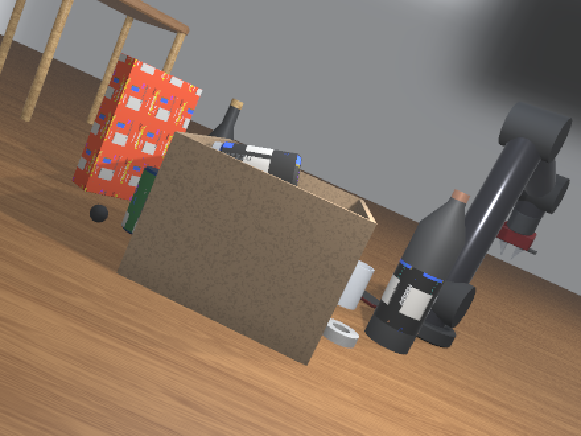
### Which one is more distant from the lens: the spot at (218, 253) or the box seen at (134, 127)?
The box seen at (134, 127).

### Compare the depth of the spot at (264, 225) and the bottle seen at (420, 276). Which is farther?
The bottle seen at (420, 276).

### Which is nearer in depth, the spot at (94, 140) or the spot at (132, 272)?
The spot at (132, 272).

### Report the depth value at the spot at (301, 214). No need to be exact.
77 centimeters.

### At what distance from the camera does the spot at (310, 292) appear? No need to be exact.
78 centimeters.

